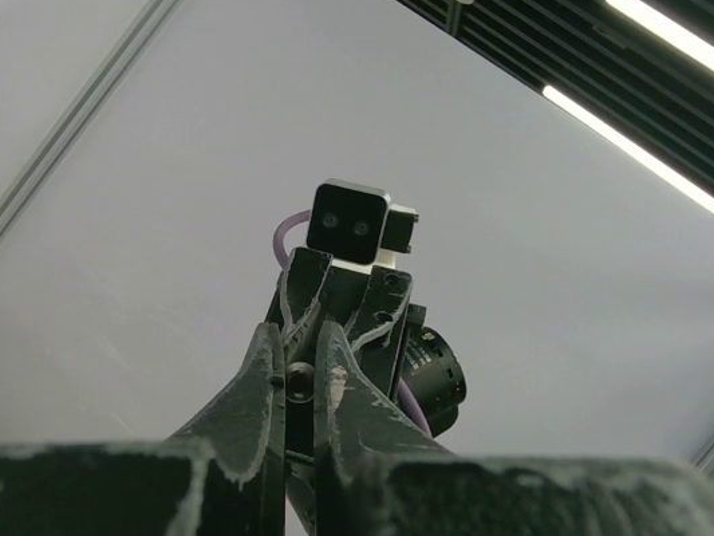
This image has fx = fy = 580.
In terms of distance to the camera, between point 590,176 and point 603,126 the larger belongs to point 603,126.
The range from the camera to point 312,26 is 0.878 metres.
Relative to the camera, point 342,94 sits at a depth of 0.867 metres.
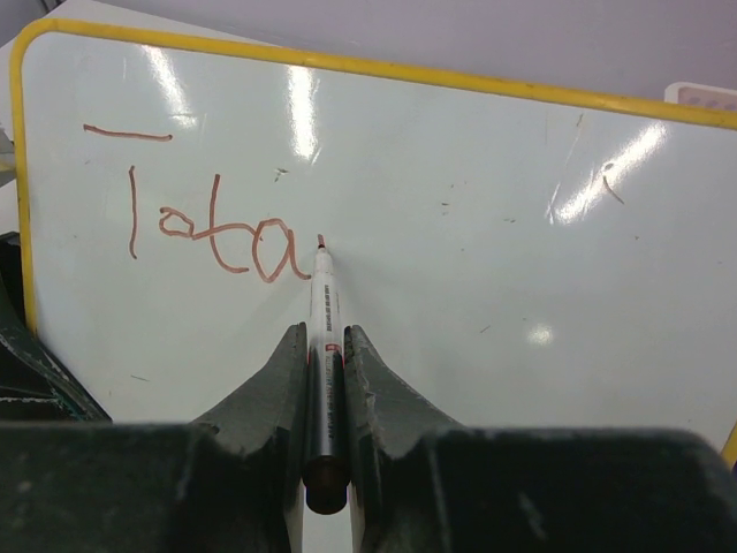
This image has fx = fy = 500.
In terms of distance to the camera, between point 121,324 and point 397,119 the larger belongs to point 121,324.
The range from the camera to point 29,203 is 0.241 metres.
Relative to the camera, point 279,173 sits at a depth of 0.218 metres.
